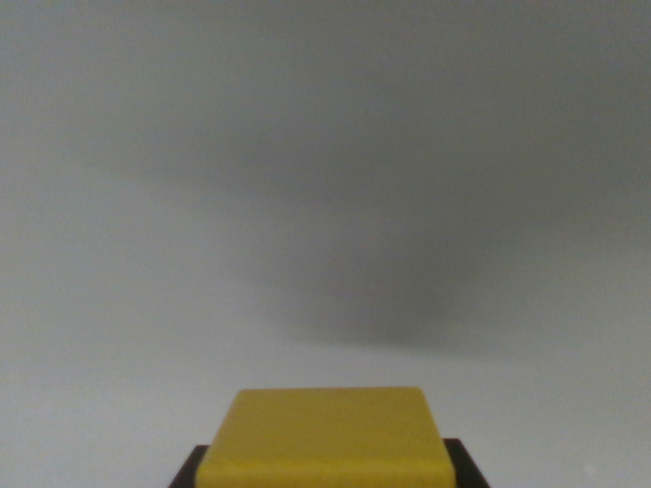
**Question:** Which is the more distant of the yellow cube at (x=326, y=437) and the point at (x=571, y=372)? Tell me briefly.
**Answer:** Probably the point at (x=571, y=372).

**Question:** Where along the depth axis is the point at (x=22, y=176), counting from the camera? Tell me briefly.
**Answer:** The point at (x=22, y=176) sits about 210 mm away.

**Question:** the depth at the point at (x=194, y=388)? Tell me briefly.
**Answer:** About 216 mm from the camera.

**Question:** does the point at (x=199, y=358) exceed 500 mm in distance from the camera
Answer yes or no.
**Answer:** No.

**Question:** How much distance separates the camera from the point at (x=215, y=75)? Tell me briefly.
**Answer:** I'd say 206 mm.

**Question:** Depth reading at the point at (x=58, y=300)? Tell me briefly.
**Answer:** Roughly 213 mm.

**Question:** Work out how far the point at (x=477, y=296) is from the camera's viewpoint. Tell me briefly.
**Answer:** The camera is 213 mm from the point at (x=477, y=296).

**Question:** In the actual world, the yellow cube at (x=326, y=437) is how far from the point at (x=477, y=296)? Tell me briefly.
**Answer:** Roughly 108 mm.

